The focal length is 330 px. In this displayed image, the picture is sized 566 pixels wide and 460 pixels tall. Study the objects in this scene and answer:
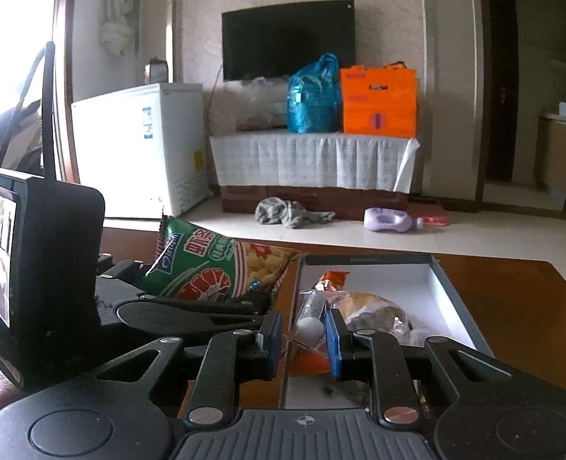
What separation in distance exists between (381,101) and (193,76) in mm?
1358

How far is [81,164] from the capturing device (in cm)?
187.1

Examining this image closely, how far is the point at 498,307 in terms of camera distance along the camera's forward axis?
32.4cm

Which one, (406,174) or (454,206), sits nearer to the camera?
(406,174)

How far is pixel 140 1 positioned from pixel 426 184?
8.443 ft

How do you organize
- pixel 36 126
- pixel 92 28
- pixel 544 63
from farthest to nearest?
1. pixel 544 63
2. pixel 92 28
3. pixel 36 126

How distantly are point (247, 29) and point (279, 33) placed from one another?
22.3 cm

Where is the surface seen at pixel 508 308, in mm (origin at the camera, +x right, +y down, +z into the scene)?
(271, 94, 321)

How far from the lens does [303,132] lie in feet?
5.840

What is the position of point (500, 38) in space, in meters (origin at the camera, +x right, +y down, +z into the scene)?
(1.990, -1.819, 2.178)

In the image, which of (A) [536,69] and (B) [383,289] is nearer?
(B) [383,289]

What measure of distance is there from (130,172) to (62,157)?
0.613 m

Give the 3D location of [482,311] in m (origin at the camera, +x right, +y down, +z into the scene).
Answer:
(0.229, 0.094, 0.321)

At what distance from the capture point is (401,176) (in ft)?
5.388

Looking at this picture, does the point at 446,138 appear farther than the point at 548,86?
No

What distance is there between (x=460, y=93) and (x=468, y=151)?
37.2 centimetres

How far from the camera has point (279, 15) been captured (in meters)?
1.759

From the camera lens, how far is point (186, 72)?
2.125 meters

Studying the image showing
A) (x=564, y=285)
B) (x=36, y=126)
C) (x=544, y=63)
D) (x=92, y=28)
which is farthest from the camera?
(x=544, y=63)

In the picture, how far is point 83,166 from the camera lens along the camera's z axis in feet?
6.148

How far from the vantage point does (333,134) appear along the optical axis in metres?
1.697

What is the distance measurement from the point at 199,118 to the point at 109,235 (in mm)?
1699

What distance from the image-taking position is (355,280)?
0.388 metres
